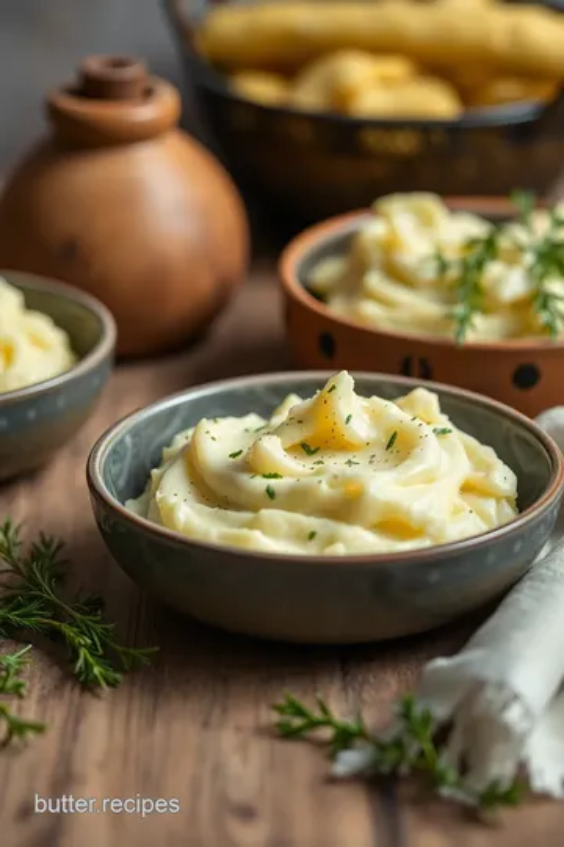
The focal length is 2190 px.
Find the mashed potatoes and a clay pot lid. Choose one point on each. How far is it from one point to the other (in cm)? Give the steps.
Mashed potatoes: pixel (329, 479), depth ≈ 74.5 cm
Clay pot lid: pixel (113, 104), depth ≈ 98.3 cm
Difference in the image plane ≈ 18.6 cm
Depth difference = 98.3 - 74.5 = 23.8 cm
Distance = √(difference in the image plane² + depth difference²) = √(18.6² + 23.8²) = 30.2 cm
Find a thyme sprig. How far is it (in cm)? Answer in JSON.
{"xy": [392, 748], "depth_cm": 69.4}
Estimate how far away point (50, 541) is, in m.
0.81
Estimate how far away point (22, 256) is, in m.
0.99
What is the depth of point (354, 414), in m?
0.77
